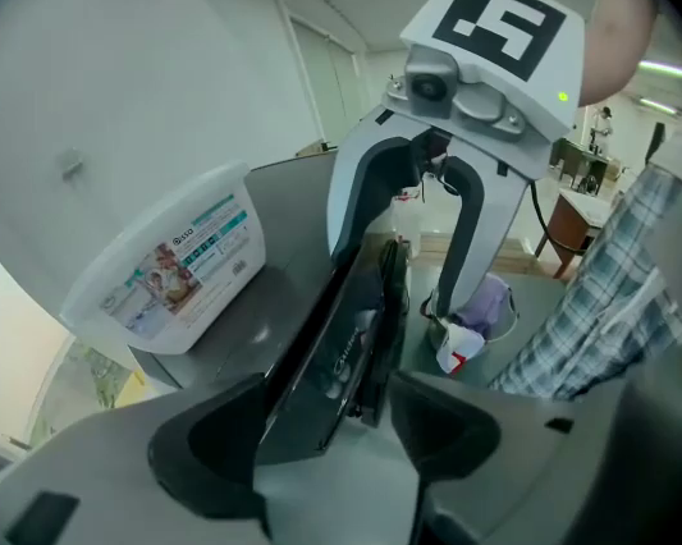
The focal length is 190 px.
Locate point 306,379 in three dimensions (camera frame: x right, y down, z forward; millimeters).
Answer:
(-23, 74, 121)

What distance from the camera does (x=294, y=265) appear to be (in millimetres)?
180

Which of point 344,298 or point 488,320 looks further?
point 488,320

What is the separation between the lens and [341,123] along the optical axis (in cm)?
227.1

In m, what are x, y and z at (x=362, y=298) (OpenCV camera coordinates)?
(0.023, 0.028, 0.205)

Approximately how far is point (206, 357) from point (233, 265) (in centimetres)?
7.8

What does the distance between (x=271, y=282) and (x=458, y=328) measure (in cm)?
66.5

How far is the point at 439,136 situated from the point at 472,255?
74mm

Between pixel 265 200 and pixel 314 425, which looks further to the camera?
pixel 265 200

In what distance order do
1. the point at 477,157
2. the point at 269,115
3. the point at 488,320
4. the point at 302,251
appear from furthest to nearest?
the point at 269,115, the point at 488,320, the point at 302,251, the point at 477,157

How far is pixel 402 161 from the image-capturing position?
0.116 meters

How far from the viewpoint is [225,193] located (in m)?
0.122

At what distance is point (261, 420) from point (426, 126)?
0.591 feet

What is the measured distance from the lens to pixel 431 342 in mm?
828

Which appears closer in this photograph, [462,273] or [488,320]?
[462,273]

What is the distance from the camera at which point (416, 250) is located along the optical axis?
1345 millimetres

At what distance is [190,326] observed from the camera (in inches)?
4.75

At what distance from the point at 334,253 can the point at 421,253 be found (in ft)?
4.584

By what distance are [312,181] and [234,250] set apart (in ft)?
0.828

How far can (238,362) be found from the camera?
11.8 cm

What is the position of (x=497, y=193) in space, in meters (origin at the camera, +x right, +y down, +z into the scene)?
(0.083, -0.042, 0.084)

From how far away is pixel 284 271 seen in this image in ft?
0.577

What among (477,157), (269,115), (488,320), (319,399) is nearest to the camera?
(477,157)
